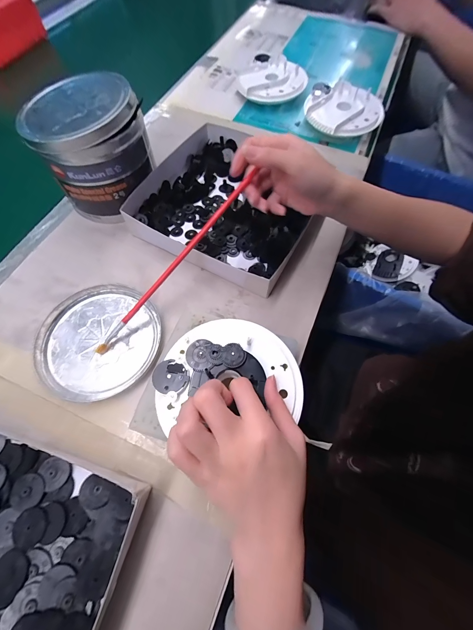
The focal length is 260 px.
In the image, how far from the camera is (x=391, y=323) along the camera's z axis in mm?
514

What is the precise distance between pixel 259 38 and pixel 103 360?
778 millimetres

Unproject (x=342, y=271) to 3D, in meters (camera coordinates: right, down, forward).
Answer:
(0.216, -0.087, 0.530)

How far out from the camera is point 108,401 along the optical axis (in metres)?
0.259

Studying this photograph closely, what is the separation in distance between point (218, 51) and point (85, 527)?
1.008 meters

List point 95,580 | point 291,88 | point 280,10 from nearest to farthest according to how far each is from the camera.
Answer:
point 95,580
point 291,88
point 280,10

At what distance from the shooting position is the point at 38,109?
0.926ft

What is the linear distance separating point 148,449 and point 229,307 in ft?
0.544

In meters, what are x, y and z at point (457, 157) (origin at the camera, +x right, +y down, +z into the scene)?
(0.586, -0.416, 0.690)

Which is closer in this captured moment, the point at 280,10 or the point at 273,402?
the point at 273,402

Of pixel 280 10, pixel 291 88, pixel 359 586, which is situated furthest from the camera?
pixel 280 10

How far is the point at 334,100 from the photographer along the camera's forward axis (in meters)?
0.433

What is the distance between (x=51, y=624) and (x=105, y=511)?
0.072 m

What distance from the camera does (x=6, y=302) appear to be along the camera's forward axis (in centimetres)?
30.1

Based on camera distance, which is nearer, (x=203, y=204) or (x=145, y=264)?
(x=145, y=264)

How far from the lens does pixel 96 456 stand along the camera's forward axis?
0.236m

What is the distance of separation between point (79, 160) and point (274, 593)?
40.6cm

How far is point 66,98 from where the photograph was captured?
0.288 m

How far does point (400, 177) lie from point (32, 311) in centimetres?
84.3

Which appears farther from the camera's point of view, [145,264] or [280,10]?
[280,10]

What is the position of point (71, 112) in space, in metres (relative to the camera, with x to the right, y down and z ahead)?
(-0.173, -0.212, 0.273)

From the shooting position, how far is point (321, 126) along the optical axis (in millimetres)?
416

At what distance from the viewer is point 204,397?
159mm
